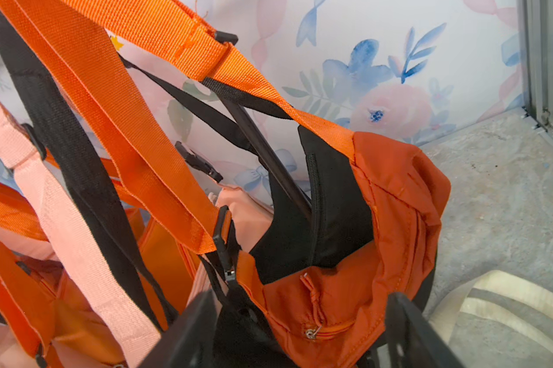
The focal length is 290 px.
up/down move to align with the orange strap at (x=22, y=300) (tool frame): down: 15.1cm
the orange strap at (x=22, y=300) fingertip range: 31.9cm
